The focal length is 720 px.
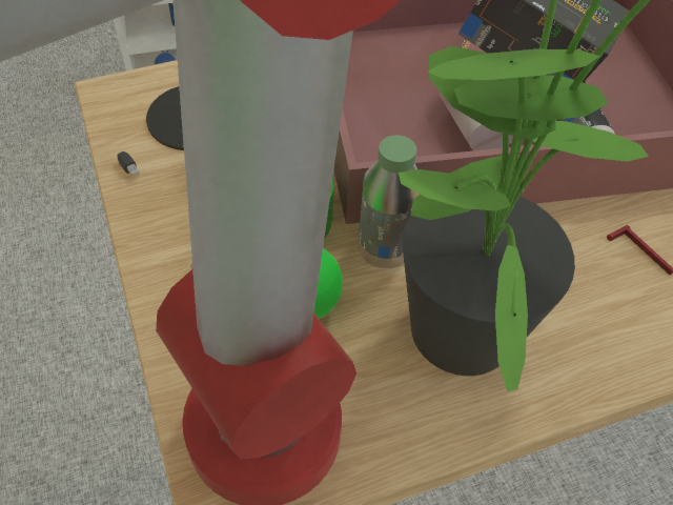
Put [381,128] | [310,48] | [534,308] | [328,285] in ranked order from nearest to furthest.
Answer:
[310,48] → [534,308] → [328,285] → [381,128]

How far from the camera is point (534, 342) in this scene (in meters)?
0.620

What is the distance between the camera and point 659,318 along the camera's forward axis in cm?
63.9

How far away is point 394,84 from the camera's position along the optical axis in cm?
81.5

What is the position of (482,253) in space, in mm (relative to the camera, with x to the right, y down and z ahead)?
(107, 0, 534)

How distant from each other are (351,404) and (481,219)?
0.178 m

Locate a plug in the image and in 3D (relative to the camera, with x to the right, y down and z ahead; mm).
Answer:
(127, 164), at (-209, -88, 716)

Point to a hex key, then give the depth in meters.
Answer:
(641, 246), 0.681 meters

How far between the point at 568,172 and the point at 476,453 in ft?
0.934

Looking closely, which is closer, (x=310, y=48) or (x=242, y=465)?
(x=310, y=48)

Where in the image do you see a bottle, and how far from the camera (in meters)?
[386,203], 0.593 meters

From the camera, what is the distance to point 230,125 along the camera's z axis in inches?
11.01

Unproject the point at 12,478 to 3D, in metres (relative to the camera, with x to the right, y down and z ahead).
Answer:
(-0.658, 0.457, 1.444)

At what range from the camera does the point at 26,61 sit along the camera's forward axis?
88.16 inches

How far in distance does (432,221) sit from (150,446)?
1133 mm

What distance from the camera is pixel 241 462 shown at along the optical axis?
512 millimetres

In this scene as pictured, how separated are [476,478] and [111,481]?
2.425 ft

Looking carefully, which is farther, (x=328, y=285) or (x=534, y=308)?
(x=328, y=285)

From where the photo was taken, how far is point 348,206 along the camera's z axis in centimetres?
67.3

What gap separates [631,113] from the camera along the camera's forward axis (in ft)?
2.608
